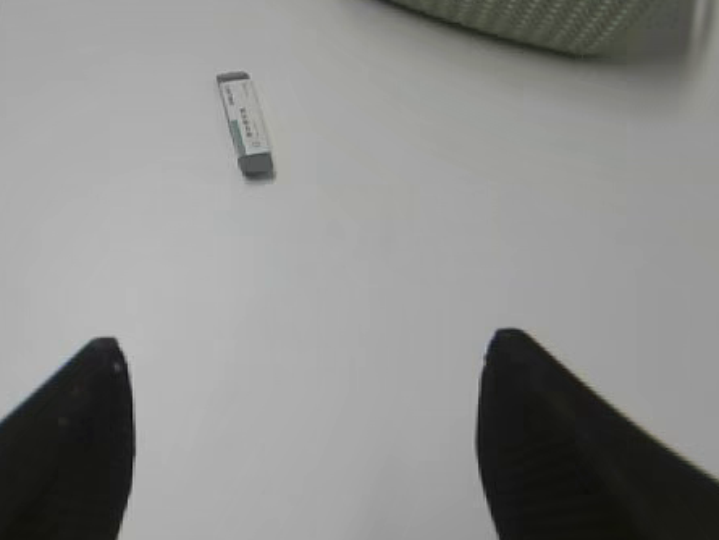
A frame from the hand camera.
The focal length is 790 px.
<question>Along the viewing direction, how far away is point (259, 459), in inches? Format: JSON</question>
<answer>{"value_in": 12.9}</answer>
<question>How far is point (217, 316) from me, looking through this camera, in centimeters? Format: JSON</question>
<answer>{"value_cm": 35.0}</answer>
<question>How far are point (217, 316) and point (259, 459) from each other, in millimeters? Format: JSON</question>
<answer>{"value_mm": 65}</answer>
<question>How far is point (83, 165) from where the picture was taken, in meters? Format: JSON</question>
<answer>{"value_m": 0.370}</answer>
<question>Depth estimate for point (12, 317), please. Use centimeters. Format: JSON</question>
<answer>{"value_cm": 33.6}</answer>
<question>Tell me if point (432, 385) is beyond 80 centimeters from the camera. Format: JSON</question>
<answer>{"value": false}</answer>
